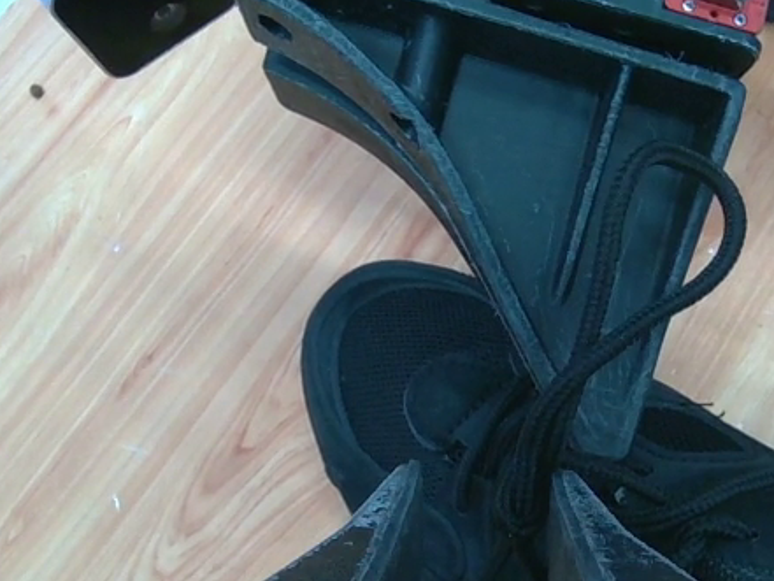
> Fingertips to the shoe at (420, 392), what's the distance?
0.065 meters
